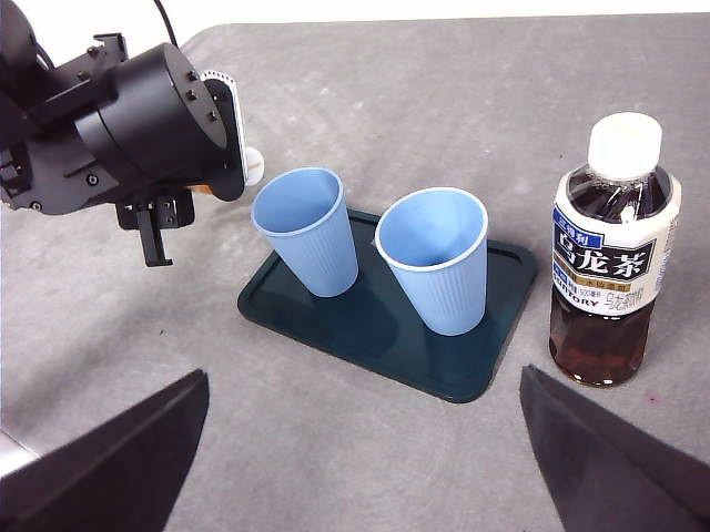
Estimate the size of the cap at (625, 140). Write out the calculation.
Actual span: about 3.3 cm
Endpoints: (620, 179), (629, 112)
Span in pixels = sqrt((629 - 620)^2 + (179 - 112)^2) = 68 px
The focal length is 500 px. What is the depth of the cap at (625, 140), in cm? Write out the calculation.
Depth = focal length * actual span / span in pixels = 500 * 3.3 / 68 = 24.3 cm
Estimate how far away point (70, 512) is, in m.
0.074
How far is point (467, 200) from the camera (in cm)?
37.6
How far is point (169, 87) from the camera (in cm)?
26.6
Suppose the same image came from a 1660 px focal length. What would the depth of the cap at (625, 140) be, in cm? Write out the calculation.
Depth = focal length * actual span / span in pixels = 1660 * 3.3 / 68 = 80.6 cm
